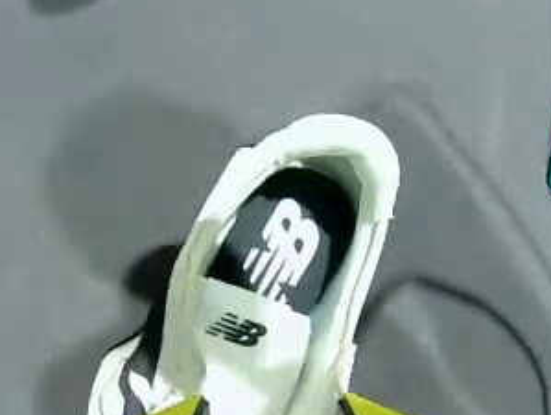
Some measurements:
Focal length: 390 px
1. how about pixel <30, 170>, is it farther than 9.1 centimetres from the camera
Yes.
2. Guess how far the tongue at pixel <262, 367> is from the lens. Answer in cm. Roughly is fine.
15 centimetres.
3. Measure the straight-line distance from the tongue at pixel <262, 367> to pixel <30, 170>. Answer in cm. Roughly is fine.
19 centimetres.
